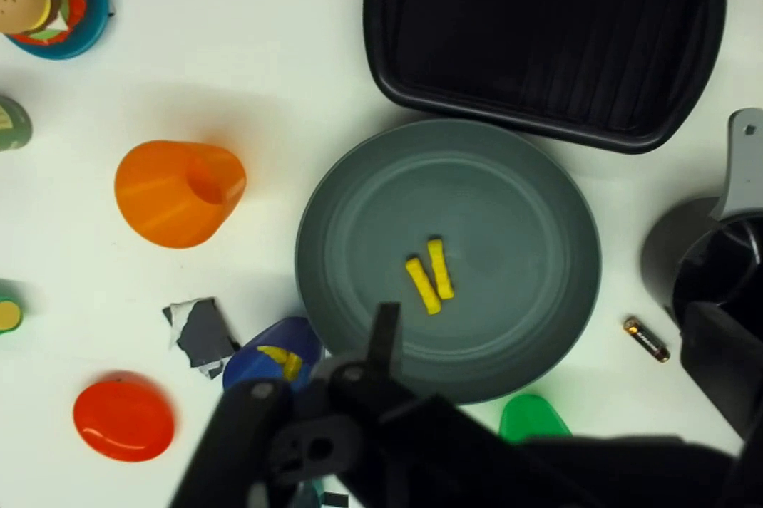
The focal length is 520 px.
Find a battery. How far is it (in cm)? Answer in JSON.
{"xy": [647, 339], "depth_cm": 46.3}
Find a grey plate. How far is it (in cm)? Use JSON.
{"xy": [493, 209], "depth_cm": 43.5}
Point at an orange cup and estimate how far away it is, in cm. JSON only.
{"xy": [176, 191], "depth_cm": 42.7}
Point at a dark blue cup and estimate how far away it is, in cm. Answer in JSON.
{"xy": [254, 355], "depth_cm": 40.8}
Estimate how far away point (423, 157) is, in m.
0.418
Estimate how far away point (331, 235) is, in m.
0.440
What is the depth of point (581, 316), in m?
0.436
